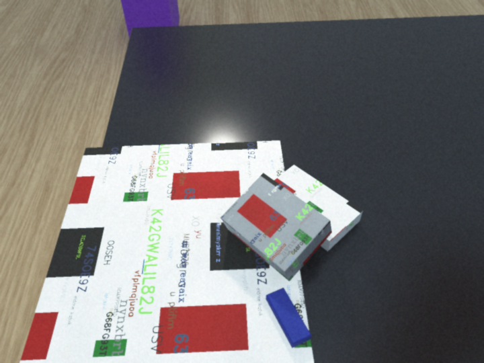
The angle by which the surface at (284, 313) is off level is 0°.
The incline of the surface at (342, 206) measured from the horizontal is 0°.
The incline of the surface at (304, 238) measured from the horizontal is 18°.
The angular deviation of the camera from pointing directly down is 43°.
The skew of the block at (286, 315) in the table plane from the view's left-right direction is 65°.
